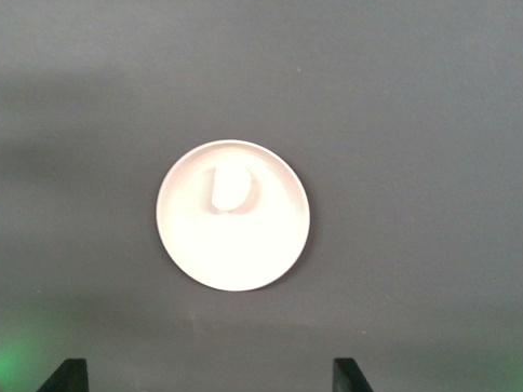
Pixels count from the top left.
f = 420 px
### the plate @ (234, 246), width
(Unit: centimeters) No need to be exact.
20 centimeters

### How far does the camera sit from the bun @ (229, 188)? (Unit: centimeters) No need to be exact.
51 centimeters

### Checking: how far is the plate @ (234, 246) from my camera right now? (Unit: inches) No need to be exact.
22 inches

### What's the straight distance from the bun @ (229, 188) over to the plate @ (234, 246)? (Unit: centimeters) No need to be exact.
9 centimeters

